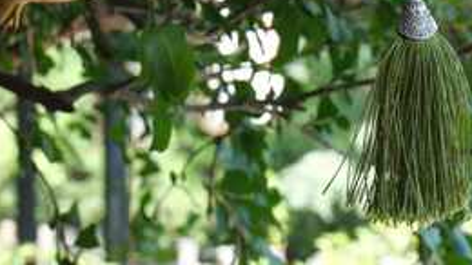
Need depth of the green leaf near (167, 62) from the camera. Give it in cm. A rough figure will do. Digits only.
98
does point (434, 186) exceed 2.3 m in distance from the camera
No.
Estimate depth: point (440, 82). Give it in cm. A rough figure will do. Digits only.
99
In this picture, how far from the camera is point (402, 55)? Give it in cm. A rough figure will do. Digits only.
100
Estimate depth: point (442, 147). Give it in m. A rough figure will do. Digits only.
0.99
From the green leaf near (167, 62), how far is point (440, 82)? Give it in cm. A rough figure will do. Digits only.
14
